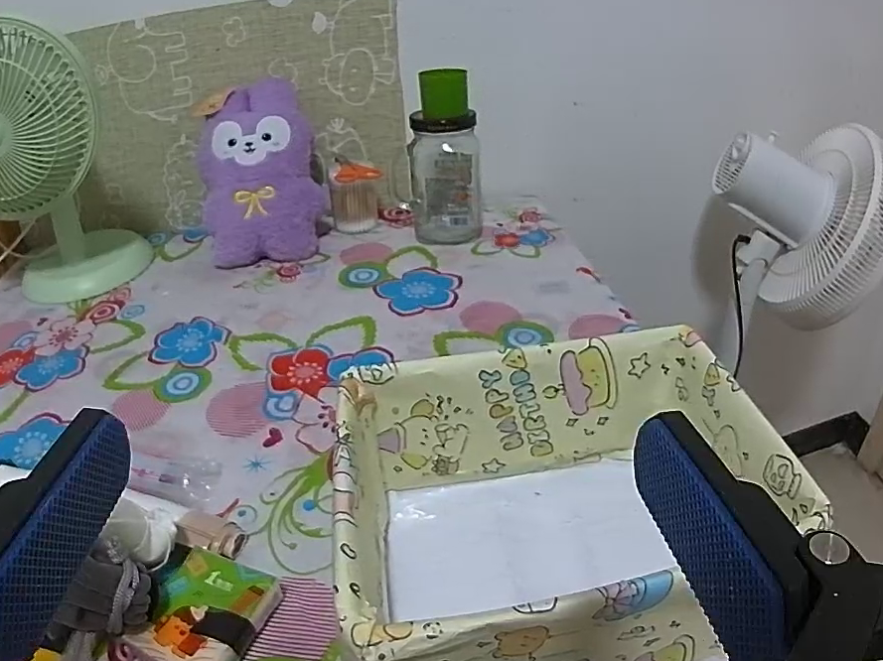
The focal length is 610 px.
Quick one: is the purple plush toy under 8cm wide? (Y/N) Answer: N.
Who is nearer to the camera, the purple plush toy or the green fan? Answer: The green fan.
